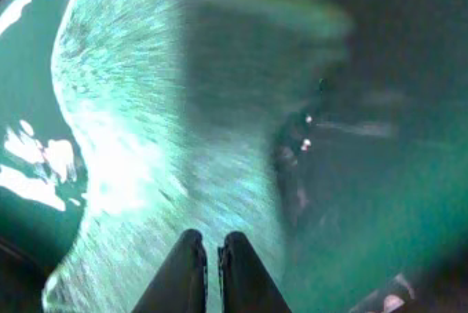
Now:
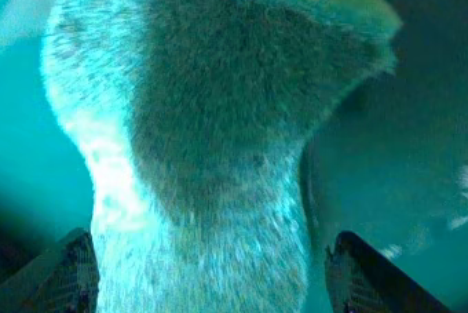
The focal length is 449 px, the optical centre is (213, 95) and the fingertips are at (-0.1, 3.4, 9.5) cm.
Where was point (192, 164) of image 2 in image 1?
[180, 143]
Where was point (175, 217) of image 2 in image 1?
[165, 192]
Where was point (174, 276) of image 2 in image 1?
[163, 247]
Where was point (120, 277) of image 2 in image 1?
[116, 256]
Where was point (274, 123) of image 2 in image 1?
[247, 106]
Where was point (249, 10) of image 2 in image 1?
[225, 14]
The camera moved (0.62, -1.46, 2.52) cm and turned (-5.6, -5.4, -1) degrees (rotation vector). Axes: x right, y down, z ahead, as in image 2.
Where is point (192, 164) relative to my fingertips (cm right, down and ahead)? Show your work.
Match in image 1: (180, 143)
Lens distortion: small
Corrected for the turn = (180, 143) rotated by (5.6, 5.4, 1) degrees = (222, 99)
Parallax in y = 99 - 164 = -65 px
Pixels from centre = 99 - 95 = 4 px
Depth = (focal length * move down - pixels from centre * move ahead) / parallax = (449 * (-1.46) - 4 * 2.52) / (-65) = (-655.54 - 10.08) / (-65) = -665.62 / (-65) = 10.2 cm
Right of the camera = (x - centre x) * depth / focal length = (192 - 213) * 10.2 / 449 = -0.5 cm
Down from the camera = (y - centre y) * depth / focal length = (164 - 95) * 10.2 / 449 = 1.6 cm
From the fingertips = (right, down, depth) - fingertips = (-0.5, 1.6, 10.2) - (-0.1, 3.4, 9.5) = (-0.4, -1.8, 0.7) cm
Between the fingers? maybe
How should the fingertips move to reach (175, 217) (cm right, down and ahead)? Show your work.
Match in image 1: (165, 192)
Lens distortion: small
Corrected for the turn = (165, 192) rotated by (5.6, 5.4, 1) degrees = (207, 146)
Parallax in y = 146 - 217 = -71 px
Pixels from centre = 146 - 95 = 51 px
Depth = (focal length * move down - pixels from centre * move ahead) / parallax = (449 * (-1.46) - 51 * 2.52) / (-71) = (-655.54 - 128.52) / (-71) = -784.06 / (-71) = 11.0 cm
Right of the camera = (x - centre x) * depth / focal length = (175 - 213) * 11.0 / 449 = -0.9 cm
Down from the camera = (y - centre y) * depth / focal length = (217 - 95) * 11.0 / 449 = 3.0 cm
From the fingertips = (right, down, depth) - fingertips = (-0.9, 3.0, 11.0) - (-0.1, 3.4, 9.5) = (-0.8, -0.4, 1.5) cm
Between the fingers? no
